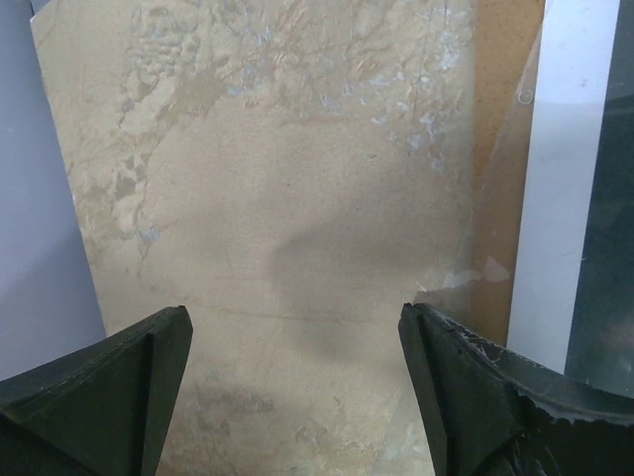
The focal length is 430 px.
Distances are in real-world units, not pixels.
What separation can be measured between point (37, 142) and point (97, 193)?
8.7cm

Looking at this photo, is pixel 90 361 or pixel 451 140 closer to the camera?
pixel 90 361

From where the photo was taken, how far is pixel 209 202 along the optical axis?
7.73 inches

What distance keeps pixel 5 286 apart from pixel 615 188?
0.321 m

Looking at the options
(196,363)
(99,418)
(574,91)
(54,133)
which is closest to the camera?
(99,418)

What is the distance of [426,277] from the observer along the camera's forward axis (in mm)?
147

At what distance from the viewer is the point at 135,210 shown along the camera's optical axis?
0.227 m

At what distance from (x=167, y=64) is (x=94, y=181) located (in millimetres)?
88

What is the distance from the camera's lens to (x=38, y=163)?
11.26 inches

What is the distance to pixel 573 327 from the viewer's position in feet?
0.410

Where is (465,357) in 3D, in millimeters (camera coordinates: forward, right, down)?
(98, 34, 28)

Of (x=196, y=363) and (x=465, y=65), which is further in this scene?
(x=196, y=363)

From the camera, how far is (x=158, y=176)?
0.212 meters

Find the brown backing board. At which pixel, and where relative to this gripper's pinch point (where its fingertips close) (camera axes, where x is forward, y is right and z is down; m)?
(494, 149), offset (-0.020, 0.060, -0.053)

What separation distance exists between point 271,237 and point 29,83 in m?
0.227

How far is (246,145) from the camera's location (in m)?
0.179

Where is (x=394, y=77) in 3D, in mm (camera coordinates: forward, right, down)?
(140, 26, -53)

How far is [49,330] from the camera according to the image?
0.286m
